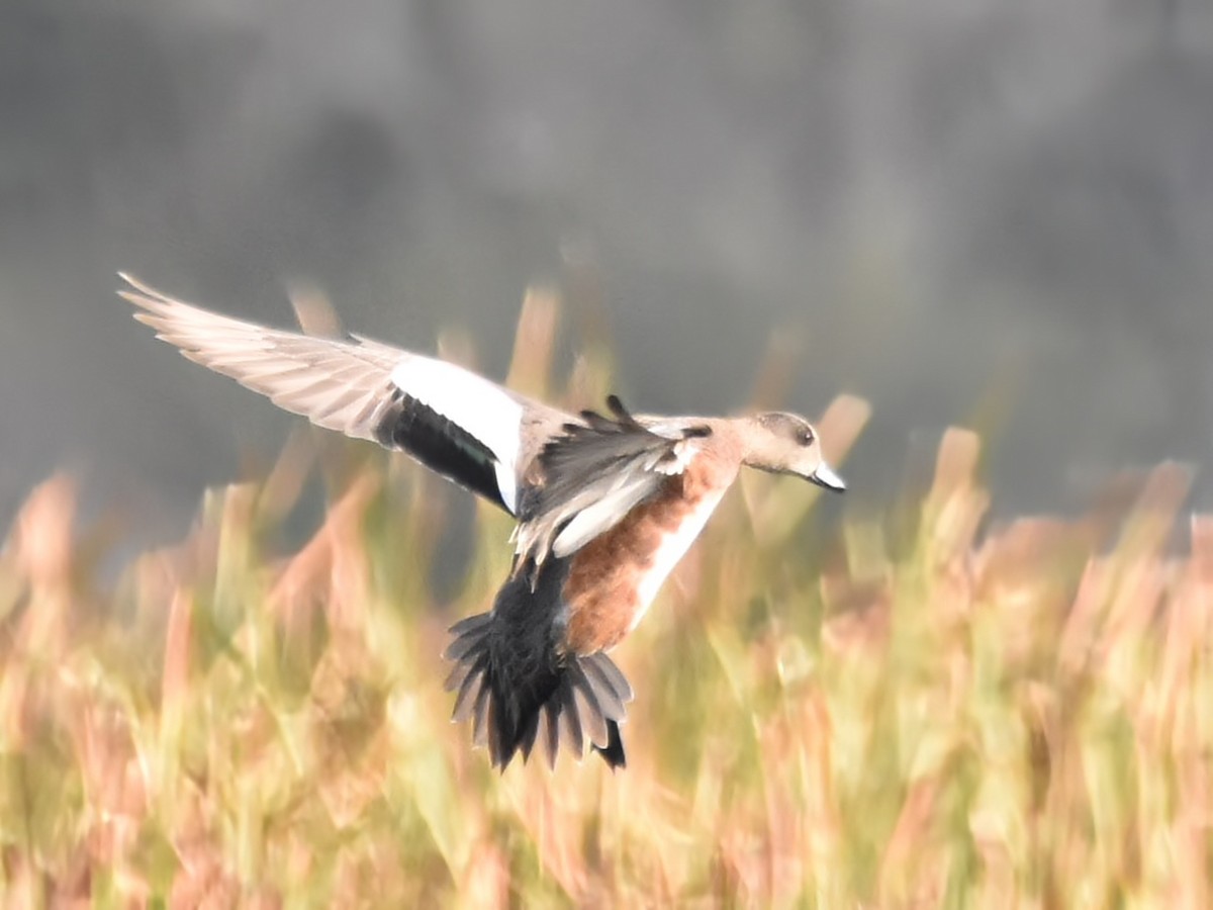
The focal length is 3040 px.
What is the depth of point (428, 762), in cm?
230.8
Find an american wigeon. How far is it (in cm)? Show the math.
Pixel: (533, 474)
Opposite edges: (125, 275), (654, 590)
Size in the image = sqrt((654 - 125)**2 + (590 - 275)**2) = 616 px
Actual size ~ 46.0 cm
Depth = focal length * actual size / size in the image = 3040 * 46.0 / 616 = 227.0 cm
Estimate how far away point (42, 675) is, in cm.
234.2
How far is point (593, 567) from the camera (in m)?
2.226
